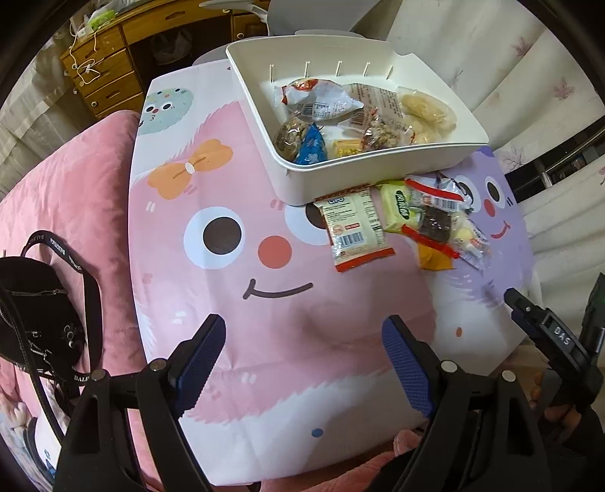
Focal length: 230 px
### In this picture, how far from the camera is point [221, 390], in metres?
0.195m

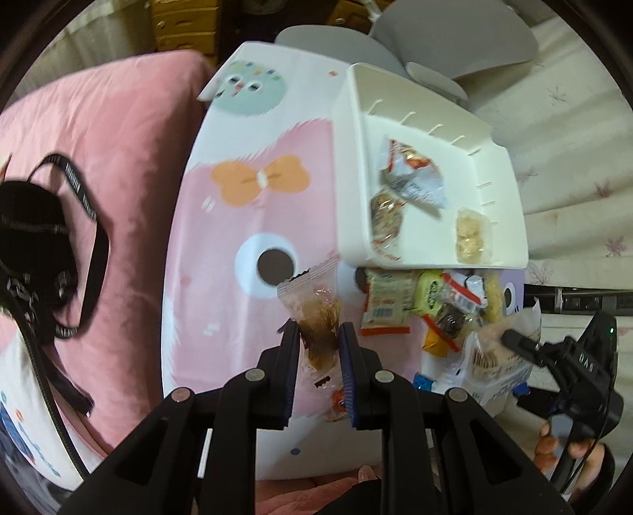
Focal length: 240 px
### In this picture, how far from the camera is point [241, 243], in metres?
0.247m

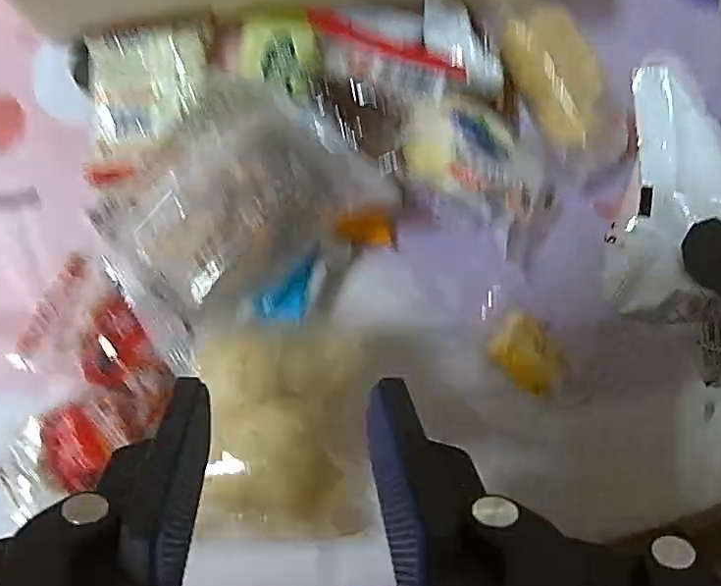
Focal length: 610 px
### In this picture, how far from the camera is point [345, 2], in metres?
0.292m

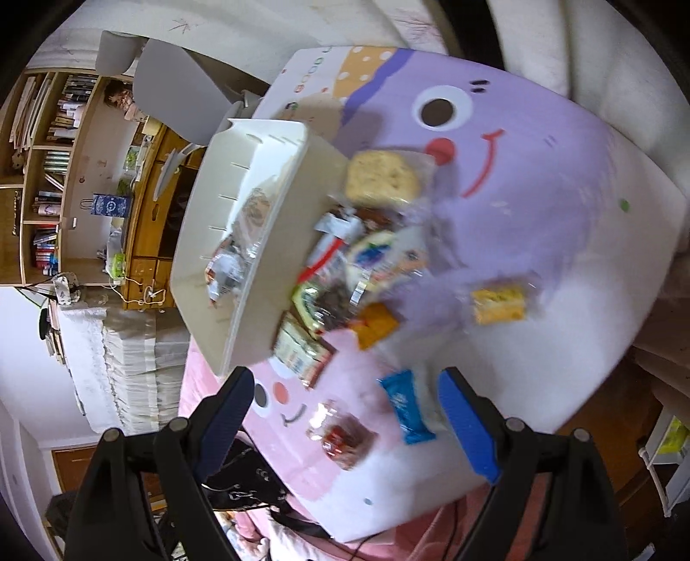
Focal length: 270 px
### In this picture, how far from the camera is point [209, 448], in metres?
0.066m

